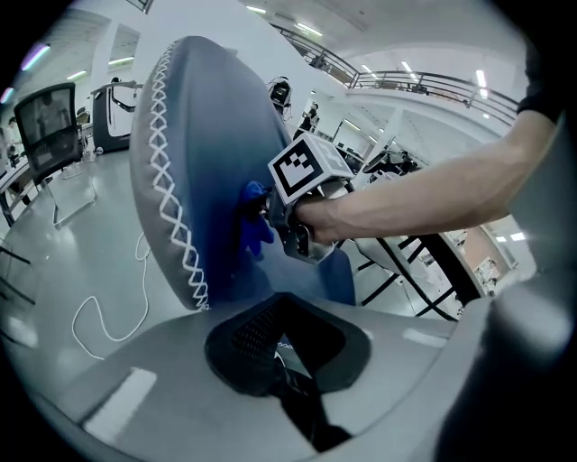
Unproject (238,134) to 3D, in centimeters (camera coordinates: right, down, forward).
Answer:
(-8.3, -16.7, 20.5)

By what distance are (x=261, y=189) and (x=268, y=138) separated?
0.130 m

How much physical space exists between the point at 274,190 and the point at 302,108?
3.544 meters

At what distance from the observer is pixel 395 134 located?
222.7 cm

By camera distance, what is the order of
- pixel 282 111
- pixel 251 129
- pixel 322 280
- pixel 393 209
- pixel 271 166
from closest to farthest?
pixel 393 209 < pixel 271 166 < pixel 251 129 < pixel 322 280 < pixel 282 111

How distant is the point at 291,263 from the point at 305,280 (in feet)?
0.208

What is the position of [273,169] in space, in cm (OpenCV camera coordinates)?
(-1.6, -8.0, 17.1)

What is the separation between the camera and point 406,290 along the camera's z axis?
1208 millimetres

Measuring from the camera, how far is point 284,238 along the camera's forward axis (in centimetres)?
21.2

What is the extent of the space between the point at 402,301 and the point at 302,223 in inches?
65.26

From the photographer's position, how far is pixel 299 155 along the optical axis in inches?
5.89

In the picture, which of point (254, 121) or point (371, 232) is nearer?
point (371, 232)

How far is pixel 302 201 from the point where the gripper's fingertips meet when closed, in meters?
0.115

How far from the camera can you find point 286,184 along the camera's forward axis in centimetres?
16.3

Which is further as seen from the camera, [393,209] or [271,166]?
[271,166]

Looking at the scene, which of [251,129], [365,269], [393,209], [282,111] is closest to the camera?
[393,209]

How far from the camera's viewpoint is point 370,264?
105.5cm

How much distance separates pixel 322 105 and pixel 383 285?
603.5cm

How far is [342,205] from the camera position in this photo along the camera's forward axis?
15.8 centimetres

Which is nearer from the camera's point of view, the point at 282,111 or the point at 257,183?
the point at 257,183

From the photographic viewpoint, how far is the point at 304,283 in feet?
1.251

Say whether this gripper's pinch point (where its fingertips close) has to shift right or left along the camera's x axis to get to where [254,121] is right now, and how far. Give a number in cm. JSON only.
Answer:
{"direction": "left", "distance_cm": 7.1}

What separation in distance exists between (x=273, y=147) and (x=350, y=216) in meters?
0.279

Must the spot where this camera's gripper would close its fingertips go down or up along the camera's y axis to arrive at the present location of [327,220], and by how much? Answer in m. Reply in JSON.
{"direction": "up", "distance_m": 0.065}

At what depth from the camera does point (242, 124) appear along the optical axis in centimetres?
20.4

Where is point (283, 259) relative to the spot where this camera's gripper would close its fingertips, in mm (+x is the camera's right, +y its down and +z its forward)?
(-15, 36, 296)

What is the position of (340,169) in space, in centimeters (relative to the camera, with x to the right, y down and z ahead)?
(6.6, -7.4, 15.2)
